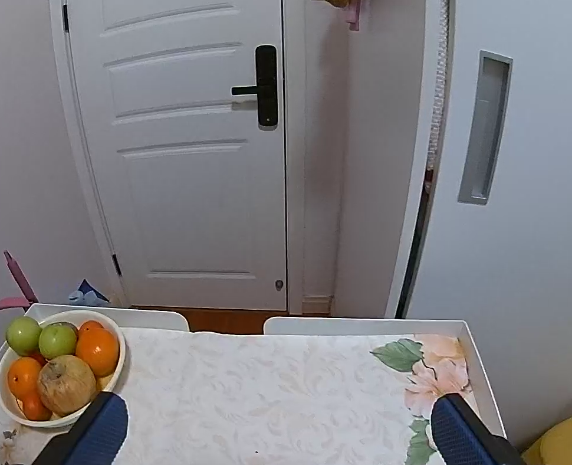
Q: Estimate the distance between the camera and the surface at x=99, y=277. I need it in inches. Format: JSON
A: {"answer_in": 55.3}
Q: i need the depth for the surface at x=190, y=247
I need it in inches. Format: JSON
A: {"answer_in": 55.8}
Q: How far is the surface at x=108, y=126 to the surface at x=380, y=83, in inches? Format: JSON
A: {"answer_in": 39.1}
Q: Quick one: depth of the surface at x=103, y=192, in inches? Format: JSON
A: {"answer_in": 50.7}
